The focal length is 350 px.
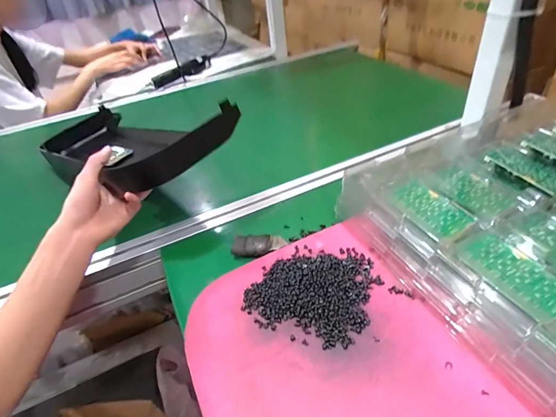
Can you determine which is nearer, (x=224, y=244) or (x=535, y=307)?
(x=535, y=307)

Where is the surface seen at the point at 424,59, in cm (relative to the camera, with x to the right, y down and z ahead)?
(52.6, -53.5, 126.4)

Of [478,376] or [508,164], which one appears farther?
[508,164]

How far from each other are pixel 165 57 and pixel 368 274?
1184 mm

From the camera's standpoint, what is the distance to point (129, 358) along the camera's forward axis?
3.482 ft

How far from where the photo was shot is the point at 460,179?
1.489 ft

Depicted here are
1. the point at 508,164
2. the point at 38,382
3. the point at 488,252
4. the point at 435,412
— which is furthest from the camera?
the point at 38,382

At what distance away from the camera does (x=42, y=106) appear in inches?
42.64

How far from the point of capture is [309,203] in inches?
21.23

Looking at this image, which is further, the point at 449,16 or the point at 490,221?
the point at 449,16

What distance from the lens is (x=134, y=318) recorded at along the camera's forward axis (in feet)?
3.63

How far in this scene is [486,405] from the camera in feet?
0.98

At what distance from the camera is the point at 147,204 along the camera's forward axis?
1.859 ft

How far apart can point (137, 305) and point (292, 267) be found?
825 mm

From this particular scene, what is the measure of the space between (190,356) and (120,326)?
883mm

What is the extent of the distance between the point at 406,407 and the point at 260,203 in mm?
342

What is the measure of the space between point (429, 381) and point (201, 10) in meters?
1.67

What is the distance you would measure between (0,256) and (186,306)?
91.7cm

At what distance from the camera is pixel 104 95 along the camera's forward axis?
1048 millimetres

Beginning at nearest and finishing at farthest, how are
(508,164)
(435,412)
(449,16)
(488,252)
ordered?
(435,412), (488,252), (508,164), (449,16)

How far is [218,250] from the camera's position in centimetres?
48.1

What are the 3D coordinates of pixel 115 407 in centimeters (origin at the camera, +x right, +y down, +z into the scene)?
(-39.4, 48.2, 86.1)

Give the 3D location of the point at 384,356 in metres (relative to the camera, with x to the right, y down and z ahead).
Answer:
(0.103, 0.143, 0.341)
